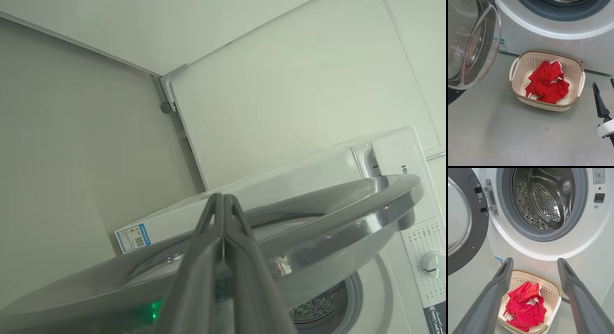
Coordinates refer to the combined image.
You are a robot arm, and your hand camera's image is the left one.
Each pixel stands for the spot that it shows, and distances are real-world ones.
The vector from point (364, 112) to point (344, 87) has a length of 9.3 cm.
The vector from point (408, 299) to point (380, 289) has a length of 4.9 cm.
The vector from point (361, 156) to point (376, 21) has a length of 48.1 cm.
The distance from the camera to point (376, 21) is 61.0 cm.
